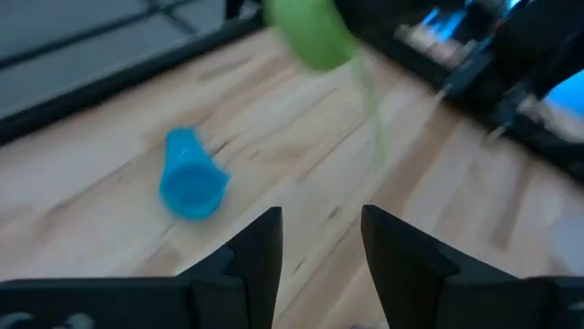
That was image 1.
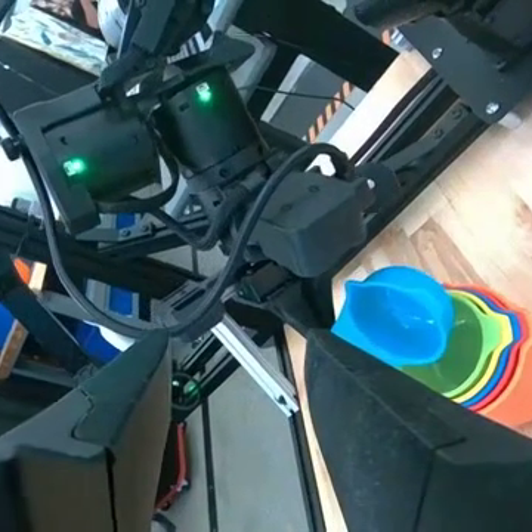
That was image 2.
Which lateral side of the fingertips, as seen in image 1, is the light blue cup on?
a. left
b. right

a

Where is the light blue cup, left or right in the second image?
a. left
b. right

b

